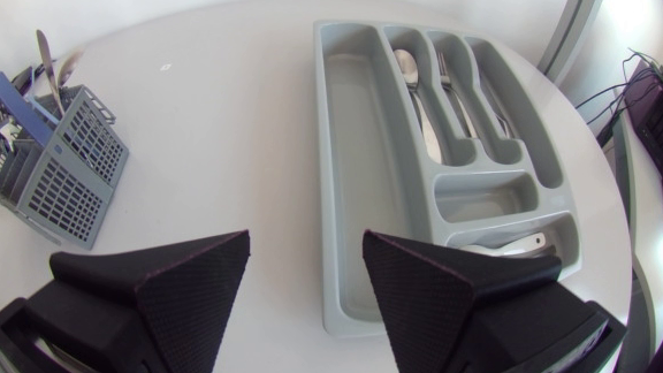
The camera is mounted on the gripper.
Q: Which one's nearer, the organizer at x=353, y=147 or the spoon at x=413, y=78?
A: the organizer
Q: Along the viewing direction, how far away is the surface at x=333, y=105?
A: 11.8 inches
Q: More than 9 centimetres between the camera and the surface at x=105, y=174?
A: yes
